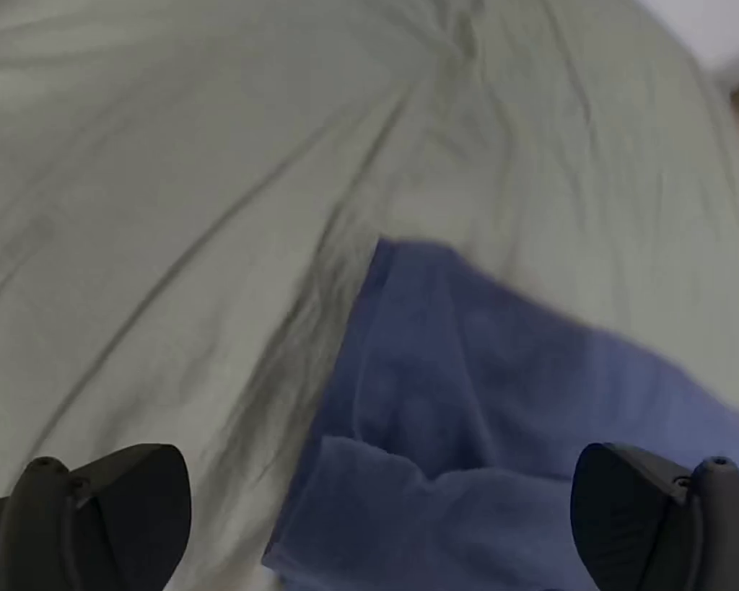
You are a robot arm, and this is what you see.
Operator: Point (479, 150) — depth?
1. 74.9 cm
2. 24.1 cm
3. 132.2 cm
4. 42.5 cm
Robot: 2
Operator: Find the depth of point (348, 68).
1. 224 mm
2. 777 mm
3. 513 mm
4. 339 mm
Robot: 1
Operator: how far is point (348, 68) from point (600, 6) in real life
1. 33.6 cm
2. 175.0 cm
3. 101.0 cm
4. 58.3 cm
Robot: 4
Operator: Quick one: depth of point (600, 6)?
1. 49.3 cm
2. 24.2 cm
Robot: 1
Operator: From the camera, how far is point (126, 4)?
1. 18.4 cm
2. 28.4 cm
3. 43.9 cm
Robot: 1
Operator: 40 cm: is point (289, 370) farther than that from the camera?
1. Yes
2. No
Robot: 2
